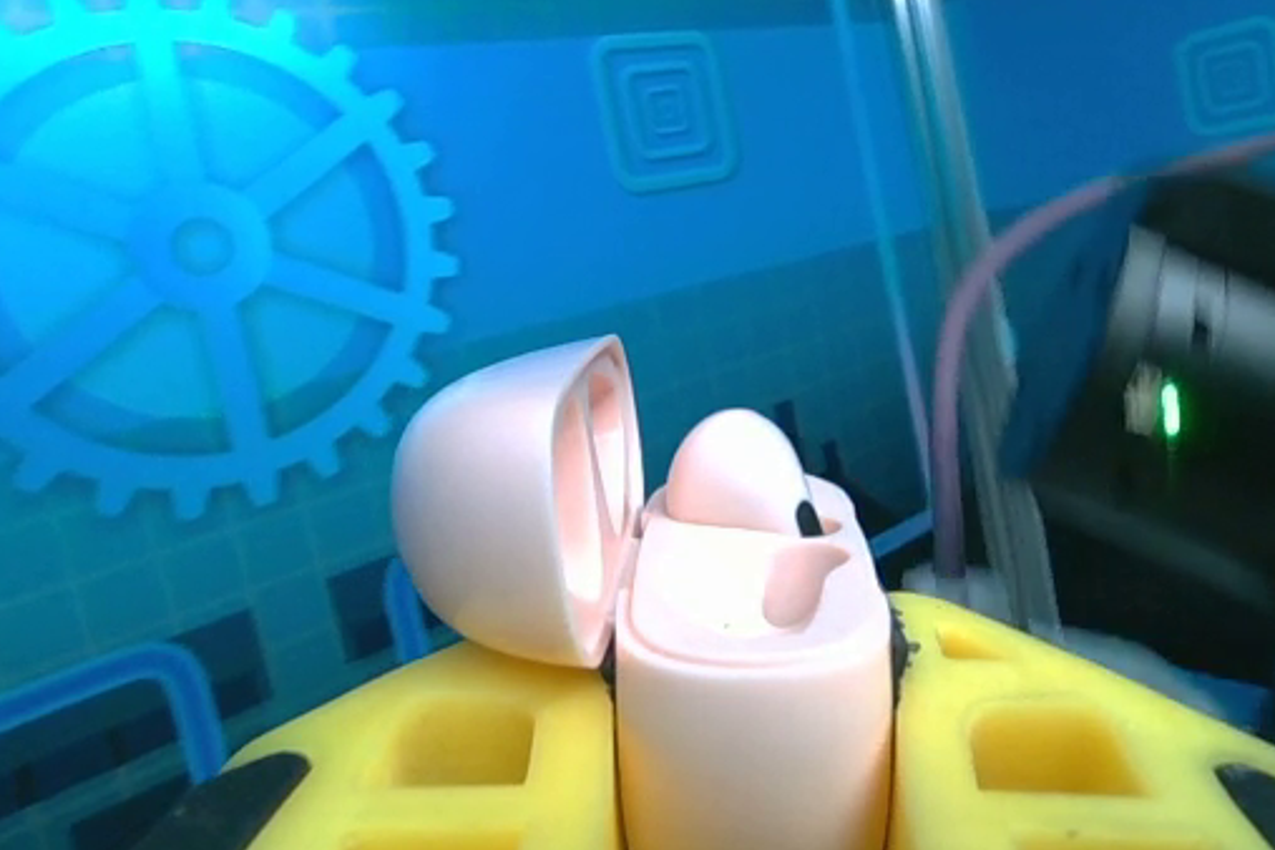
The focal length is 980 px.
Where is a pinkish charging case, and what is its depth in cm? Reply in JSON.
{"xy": [750, 687], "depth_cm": 6.6}
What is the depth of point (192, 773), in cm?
50.7
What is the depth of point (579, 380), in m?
0.08
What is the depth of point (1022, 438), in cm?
18.8
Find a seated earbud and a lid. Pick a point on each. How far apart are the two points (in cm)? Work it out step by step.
Seated earbud: at (740, 471), depth ~ 8.7 cm
Lid: at (524, 494), depth ~ 7.2 cm
Gap across the image ~ 1.6 cm
Depth gap = 8.7 - 7.2 = 1.5 cm
Total distance = sqrt(gap across the image**2 + depth gap**2) = sqrt(1.6**2 + 1.5**2) = 2.2 cm
